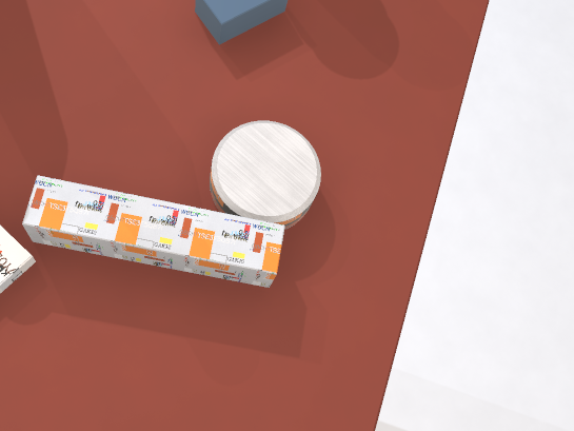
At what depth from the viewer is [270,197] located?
0.544 m

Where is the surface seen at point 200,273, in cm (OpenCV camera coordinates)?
(-6.5, 4.4, 54.8)

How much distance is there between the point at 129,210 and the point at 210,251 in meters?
0.065

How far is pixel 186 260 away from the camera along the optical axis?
1.710ft

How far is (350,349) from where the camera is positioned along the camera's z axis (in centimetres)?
55.1

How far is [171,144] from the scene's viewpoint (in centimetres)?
58.3

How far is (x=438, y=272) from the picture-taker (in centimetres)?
125.0

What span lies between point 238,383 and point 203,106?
0.740ft

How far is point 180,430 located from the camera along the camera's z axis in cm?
51.4

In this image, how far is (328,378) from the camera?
1.776 ft

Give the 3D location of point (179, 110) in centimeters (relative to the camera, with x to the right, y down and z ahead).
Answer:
(-8.8, -8.7, 59.4)

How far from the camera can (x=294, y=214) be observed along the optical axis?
545mm

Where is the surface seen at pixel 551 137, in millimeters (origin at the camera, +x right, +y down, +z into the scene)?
(506, -149, 1376)

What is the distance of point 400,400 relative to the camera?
3.832 ft
